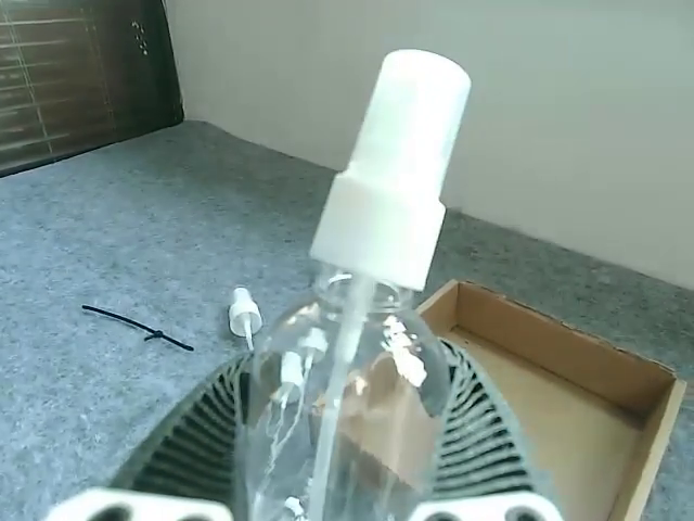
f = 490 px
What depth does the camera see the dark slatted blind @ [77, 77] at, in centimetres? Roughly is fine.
Around 62 centimetres.
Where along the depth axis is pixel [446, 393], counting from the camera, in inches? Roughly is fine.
Close to 4 inches.
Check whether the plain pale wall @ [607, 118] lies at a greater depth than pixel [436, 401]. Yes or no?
Yes.
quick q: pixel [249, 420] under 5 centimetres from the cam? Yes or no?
No.
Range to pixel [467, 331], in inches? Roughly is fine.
It's about 15 inches away.
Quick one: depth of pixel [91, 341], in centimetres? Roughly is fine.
Pixel [91, 341] sits about 36 centimetres away.
